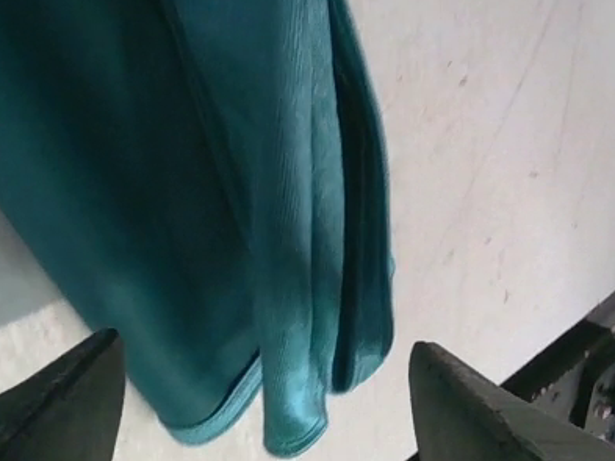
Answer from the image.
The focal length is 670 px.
Input: How far is pixel 352,5 from me, looking through this camera? Tell me briefly.
Output: The depth is 19.2 centimeters.
Input: Which is nearer to the camera, would you say: pixel 61,249 or pixel 457,178? Tell me briefly.
Output: That's pixel 61,249.
Input: depth of pixel 28,30
Tell me briefly.
Output: That's 13.2 centimeters.
Input: Pixel 548,19 — depth? Tell me briefly.
Output: Pixel 548,19 sits about 26.4 centimeters away.
Input: Quick one: depth of pixel 575,71? Tell me briefly.
Output: Depth: 29.1 centimeters.
